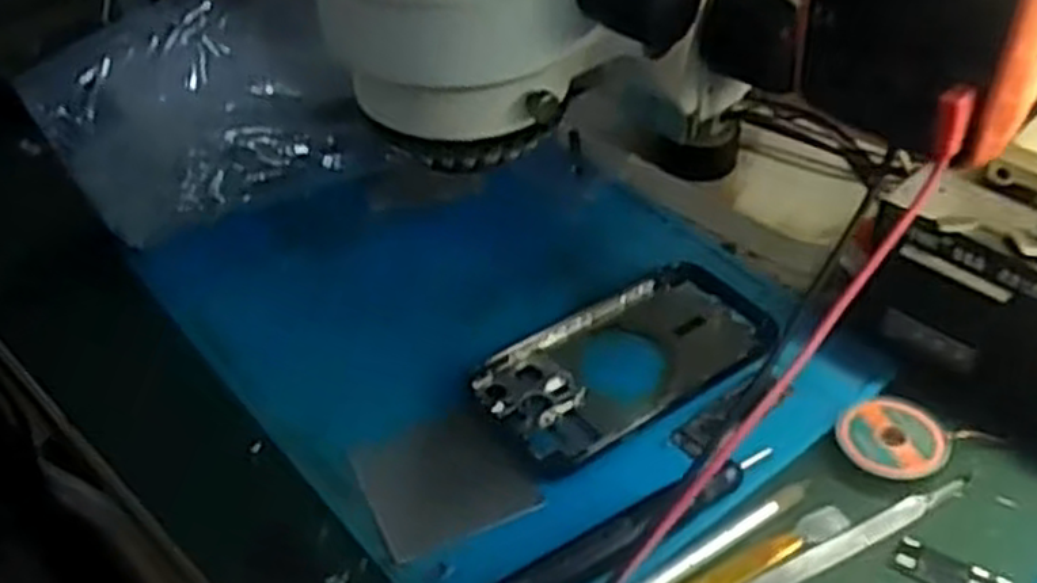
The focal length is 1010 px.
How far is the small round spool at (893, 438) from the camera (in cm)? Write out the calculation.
Endpoints: (835, 438), (952, 438)
True size ≈ 5.1 cm
Size in the image = 952 - 835 = 117 px
Depth = focal length × true size / size in the image = 1010 × 5.1 / 117 = 44.0 cm
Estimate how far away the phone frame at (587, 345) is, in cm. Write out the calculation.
Endpoints: (498, 433), (733, 292)
True size ≈ 13.0 cm
Size in the image = √((733 - 498)² + (433 - 292)²) = 274 px
Depth = focal length × true size / size in the image = 1010 × 13.0 / 274 = 47.9 cm
